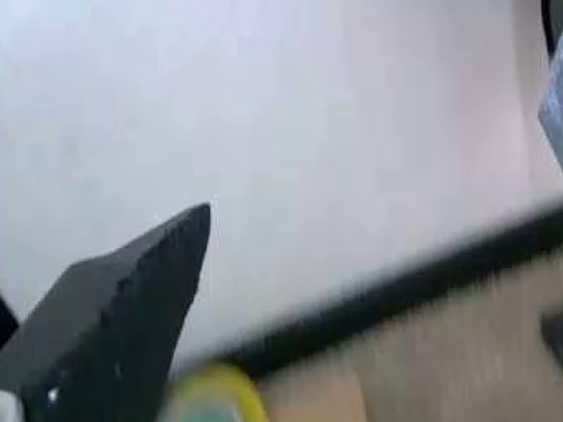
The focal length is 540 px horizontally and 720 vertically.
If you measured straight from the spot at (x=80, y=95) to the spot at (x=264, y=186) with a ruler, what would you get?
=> Roughly 15.6 cm
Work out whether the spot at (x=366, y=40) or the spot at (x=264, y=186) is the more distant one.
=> The spot at (x=264, y=186)
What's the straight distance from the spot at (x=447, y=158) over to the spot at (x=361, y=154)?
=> Roughly 8.4 cm
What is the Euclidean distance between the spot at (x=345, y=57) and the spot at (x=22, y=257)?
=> Roughly 31.6 cm
